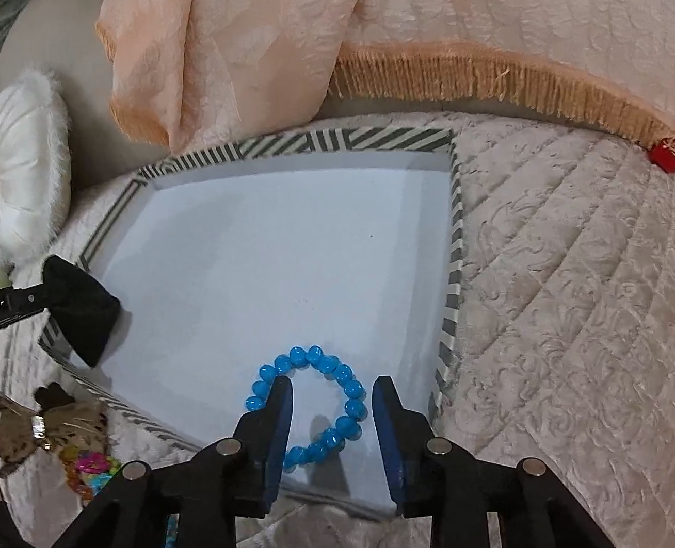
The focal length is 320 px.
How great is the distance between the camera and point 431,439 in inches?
3.05

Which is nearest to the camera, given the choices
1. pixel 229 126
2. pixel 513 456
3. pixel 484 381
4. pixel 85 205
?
pixel 513 456

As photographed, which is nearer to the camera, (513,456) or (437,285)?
(513,456)

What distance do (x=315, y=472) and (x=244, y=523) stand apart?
0.161ft

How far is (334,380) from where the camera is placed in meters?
0.153

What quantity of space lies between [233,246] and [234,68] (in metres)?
0.210

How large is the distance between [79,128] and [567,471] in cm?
74.3

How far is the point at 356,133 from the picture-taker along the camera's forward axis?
0.220m

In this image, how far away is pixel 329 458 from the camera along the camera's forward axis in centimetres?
13.1

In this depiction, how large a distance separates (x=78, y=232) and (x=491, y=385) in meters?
0.547

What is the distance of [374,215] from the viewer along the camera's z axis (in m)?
0.212

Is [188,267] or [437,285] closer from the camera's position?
[437,285]

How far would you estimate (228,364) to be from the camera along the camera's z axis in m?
0.174

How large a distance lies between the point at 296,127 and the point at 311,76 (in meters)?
0.074

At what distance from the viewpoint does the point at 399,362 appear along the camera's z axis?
151mm

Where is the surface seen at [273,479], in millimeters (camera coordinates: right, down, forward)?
(-17, 56, 73)

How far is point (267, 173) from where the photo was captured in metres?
0.271

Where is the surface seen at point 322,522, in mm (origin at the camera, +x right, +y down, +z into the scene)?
(-6, 114, 114)

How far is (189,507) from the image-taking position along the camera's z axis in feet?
0.165

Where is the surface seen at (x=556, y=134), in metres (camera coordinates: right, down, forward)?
(0.211, -0.141, 0.234)

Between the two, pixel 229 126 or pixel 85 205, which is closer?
pixel 229 126

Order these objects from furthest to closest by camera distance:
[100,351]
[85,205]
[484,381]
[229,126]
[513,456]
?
1. [85,205]
2. [229,126]
3. [100,351]
4. [484,381]
5. [513,456]

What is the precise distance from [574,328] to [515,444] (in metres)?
0.071
